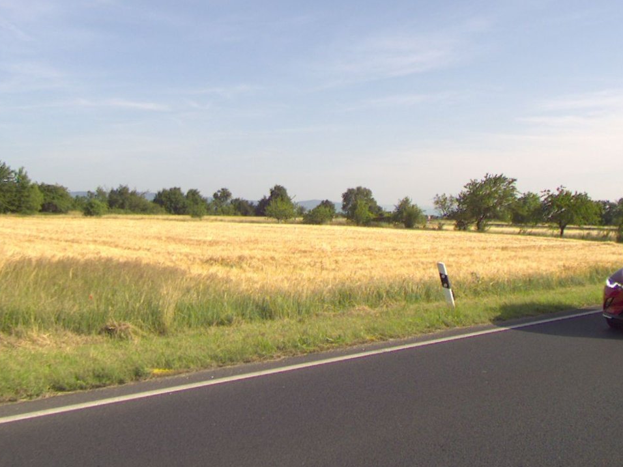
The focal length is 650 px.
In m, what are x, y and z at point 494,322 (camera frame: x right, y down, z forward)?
(2.91, 1.37, 10.92)

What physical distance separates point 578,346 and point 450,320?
2.17 m

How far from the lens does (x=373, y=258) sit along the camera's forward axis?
26.0 metres

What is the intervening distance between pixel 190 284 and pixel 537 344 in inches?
288

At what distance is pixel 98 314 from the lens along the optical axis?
405 inches

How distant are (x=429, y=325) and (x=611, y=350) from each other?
245cm

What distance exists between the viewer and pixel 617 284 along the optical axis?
10.6 meters

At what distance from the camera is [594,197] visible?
6788 cm

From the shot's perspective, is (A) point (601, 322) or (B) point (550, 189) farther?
(B) point (550, 189)

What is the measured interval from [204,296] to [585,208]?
63.6 metres

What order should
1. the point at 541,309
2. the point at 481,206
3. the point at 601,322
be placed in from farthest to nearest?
the point at 481,206 > the point at 541,309 > the point at 601,322

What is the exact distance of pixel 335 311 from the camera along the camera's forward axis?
525 inches

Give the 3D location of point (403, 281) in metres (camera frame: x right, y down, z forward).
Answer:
(2.15, 1.12, 15.99)

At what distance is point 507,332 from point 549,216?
63320mm

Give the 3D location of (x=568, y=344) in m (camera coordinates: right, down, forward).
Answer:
(3.32, 1.40, 8.98)

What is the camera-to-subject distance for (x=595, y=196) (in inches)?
2799

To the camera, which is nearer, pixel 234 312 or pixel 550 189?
pixel 234 312

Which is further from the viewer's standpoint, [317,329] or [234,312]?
[234,312]

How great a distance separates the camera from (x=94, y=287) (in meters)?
12.3

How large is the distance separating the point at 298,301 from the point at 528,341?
513cm

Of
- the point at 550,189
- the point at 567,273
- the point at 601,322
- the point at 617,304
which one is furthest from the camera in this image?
the point at 550,189

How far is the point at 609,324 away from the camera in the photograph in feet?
36.6

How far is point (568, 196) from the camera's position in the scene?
229ft
